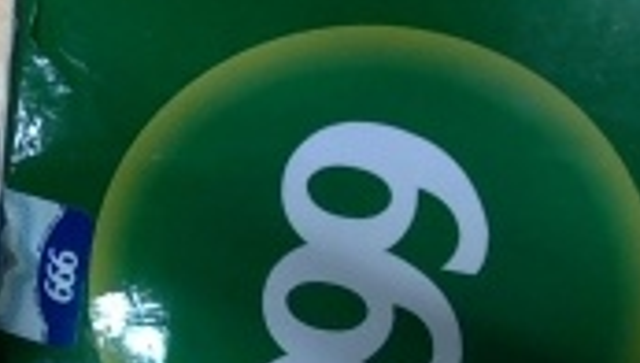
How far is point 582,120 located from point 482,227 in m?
0.012

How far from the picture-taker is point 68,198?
0.226 ft

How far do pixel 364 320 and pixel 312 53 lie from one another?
2.3cm

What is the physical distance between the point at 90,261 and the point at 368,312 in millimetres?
25

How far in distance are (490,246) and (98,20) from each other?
3.8 cm

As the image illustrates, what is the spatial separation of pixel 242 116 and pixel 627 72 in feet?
0.101

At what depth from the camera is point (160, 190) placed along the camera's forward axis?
0.224 ft

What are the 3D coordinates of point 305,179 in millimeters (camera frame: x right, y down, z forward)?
(-1, 0, 67)

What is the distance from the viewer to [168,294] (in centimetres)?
7.1

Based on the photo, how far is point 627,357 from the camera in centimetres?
7.0

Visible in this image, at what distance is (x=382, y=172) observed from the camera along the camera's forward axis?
0.218 feet

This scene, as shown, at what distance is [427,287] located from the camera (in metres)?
0.069

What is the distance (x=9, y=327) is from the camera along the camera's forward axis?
7.3cm

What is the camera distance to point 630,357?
0.070 meters

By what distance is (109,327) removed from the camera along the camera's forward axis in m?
0.075

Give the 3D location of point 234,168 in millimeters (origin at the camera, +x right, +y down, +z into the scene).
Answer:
(-7, -1, 67)

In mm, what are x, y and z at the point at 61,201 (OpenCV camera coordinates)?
(-23, 2, 69)

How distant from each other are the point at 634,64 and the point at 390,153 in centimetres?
2.0
